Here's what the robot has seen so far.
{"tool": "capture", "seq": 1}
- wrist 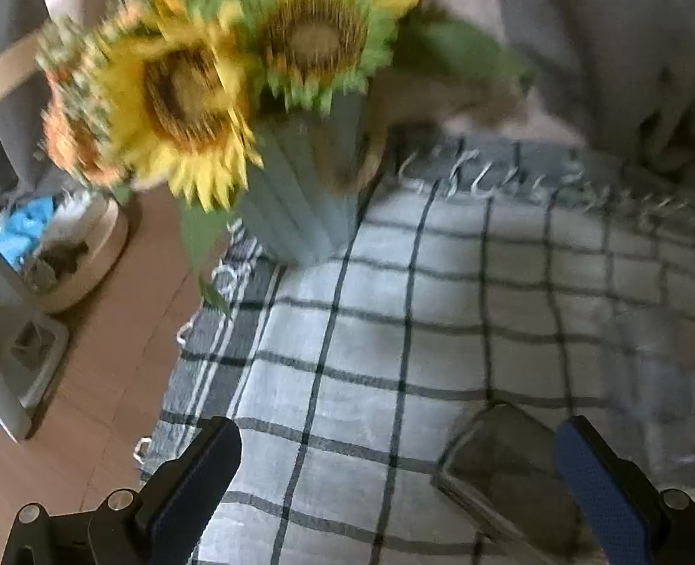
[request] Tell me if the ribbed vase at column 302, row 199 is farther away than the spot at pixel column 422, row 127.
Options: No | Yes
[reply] No
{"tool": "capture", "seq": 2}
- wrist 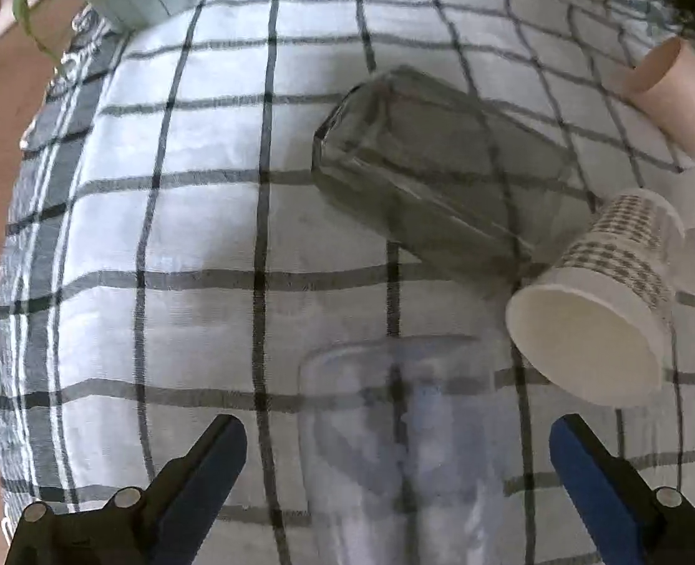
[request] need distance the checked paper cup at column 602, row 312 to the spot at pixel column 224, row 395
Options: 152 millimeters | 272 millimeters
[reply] 152 millimeters
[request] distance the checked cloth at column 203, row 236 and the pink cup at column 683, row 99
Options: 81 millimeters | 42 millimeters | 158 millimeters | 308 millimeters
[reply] 308 millimeters
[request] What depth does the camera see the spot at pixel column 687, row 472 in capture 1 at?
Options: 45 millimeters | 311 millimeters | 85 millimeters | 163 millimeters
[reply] 163 millimeters
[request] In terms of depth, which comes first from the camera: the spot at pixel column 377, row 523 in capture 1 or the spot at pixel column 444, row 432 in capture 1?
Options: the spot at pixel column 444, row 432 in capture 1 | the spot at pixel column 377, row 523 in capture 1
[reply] the spot at pixel column 377, row 523 in capture 1
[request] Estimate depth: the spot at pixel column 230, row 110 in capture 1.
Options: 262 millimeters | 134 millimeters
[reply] 134 millimeters
